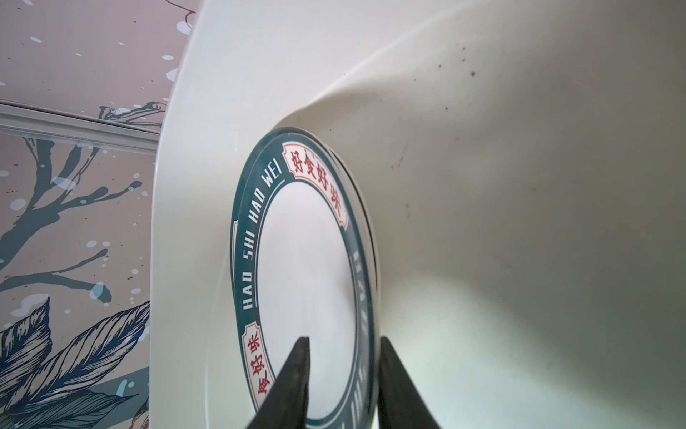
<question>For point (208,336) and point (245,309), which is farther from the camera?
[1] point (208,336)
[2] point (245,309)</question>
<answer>1</answer>
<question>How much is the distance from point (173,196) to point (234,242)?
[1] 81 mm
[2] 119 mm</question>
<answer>1</answer>
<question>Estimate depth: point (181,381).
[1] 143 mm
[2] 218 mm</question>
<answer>2</answer>
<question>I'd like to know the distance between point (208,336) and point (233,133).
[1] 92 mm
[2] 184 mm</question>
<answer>2</answer>
